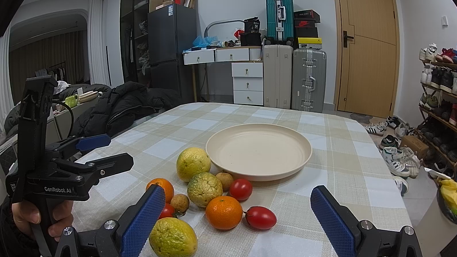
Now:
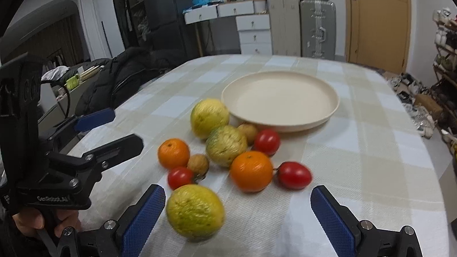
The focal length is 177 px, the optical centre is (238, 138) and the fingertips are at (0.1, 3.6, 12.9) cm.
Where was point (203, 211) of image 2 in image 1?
[179, 238]
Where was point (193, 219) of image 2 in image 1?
[170, 244]
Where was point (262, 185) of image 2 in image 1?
[232, 224]
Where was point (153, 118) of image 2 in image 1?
[144, 156]
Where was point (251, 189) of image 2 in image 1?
[222, 227]
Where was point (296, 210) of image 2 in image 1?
[260, 247]
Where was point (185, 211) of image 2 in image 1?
[164, 237]
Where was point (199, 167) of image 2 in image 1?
[180, 205]
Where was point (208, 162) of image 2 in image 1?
[188, 202]
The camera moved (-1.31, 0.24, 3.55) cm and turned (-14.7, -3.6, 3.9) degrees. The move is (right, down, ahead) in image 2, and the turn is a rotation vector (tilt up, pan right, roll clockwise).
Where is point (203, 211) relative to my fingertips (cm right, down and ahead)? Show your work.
Same point in image 1: (179, 238)
Lens distortion: too large to triangulate
Depth ~ 12.1 cm
Right of the camera ~ -2.6 cm
Down from the camera ~ 5.4 cm
Offset = (right, down, depth) - fingertips = (-2.6, 5.4, 12.1) - (0.1, 3.6, 12.9) = (-2.7, 1.8, -0.8) cm
Would closing now pinch that exact spot? maybe
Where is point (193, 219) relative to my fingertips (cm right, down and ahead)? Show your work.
Same point in image 1: (170, 244)
Lens distortion: too large to triangulate
Depth ~ 11.7 cm
Right of the camera ~ -3.3 cm
Down from the camera ~ 5.9 cm
Offset = (right, down, depth) - fingertips = (-3.3, 5.9, 11.7) - (0.1, 3.6, 12.9) = (-3.4, 2.3, -1.2) cm
Would closing now pinch that exact spot? no
